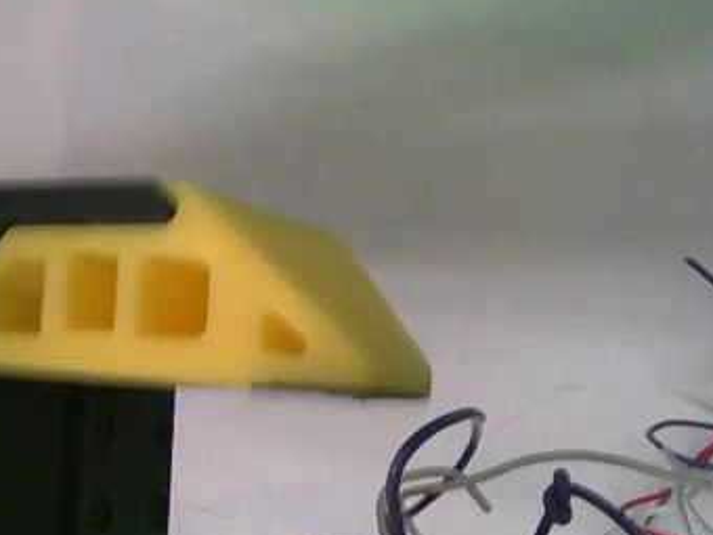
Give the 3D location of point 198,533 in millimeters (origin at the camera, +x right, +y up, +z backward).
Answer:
(-80, -134, -400)

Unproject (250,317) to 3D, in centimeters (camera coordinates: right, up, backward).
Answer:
(-1.2, -0.6, -9.4)

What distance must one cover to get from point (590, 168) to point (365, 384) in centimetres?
21.6

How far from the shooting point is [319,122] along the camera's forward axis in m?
0.380

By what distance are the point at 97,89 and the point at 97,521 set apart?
0.428 metres

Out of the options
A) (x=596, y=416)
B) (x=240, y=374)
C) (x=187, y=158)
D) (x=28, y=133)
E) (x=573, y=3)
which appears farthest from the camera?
(x=28, y=133)

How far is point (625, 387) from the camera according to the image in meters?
0.268

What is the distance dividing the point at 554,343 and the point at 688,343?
43mm

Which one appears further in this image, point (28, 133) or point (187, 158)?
point (28, 133)

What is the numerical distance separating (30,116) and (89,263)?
0.539 metres

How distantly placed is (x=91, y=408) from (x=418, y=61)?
0.776 feet

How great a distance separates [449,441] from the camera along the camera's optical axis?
308 mm

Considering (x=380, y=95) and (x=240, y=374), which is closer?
(x=240, y=374)

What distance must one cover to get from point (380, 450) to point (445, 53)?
0.158m

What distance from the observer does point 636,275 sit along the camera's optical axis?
0.892 ft

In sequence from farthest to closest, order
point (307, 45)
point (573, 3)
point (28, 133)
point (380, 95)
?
point (28, 133) → point (307, 45) → point (380, 95) → point (573, 3)

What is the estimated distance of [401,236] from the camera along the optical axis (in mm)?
338

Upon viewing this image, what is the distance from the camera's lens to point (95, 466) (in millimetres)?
147

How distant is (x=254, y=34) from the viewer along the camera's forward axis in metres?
0.421

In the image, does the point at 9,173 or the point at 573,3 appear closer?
the point at 573,3

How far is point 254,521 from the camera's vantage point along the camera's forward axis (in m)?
0.374

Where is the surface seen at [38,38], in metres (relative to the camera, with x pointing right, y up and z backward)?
(-0.233, 0.168, -0.597)

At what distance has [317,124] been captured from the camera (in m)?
0.381
